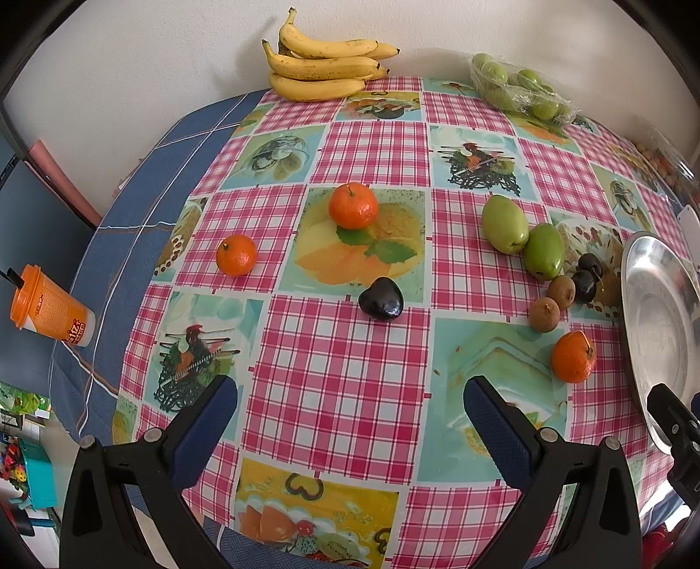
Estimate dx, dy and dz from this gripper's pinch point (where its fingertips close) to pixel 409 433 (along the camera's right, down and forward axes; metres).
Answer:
(0.040, 0.052, 0.027)

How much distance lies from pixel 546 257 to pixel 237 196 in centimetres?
30.8

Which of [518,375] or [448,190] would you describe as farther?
[448,190]

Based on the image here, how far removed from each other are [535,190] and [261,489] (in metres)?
0.37

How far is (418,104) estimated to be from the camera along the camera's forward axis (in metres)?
0.30

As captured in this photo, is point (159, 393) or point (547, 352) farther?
point (159, 393)

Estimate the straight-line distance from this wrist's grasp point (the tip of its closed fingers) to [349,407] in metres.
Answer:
0.05

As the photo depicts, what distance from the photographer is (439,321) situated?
18.5 centimetres

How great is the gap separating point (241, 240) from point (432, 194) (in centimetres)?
17.7

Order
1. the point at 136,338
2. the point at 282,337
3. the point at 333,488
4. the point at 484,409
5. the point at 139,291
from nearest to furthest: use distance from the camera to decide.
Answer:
the point at 484,409 → the point at 333,488 → the point at 282,337 → the point at 136,338 → the point at 139,291

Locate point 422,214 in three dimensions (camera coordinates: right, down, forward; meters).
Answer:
(0.066, -0.077, 0.224)

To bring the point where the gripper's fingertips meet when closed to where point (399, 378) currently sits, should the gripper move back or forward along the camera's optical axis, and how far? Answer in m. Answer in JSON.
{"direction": "forward", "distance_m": 0.043}

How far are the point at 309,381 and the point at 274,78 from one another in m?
0.47

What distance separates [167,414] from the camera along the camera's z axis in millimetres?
184

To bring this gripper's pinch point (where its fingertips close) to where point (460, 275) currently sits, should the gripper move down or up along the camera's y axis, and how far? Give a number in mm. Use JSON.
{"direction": "up", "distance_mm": 55}

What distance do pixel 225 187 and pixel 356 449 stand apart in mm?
309

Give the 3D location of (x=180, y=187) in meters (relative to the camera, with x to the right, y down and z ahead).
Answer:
(-0.245, -0.166, 0.310)

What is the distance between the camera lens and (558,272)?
0.16 meters

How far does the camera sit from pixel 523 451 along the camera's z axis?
0.185ft

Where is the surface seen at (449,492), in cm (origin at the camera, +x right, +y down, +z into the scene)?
(6.6, 12.6, 13.5)

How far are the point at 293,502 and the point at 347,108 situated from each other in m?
0.45

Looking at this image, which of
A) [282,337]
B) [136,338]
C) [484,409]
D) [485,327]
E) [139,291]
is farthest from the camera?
[139,291]

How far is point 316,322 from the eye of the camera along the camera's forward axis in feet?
0.65

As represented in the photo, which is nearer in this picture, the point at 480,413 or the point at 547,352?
the point at 480,413

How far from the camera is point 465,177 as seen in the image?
0.24 metres

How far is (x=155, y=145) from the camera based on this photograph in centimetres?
42.5

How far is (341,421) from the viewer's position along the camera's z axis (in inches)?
6.56
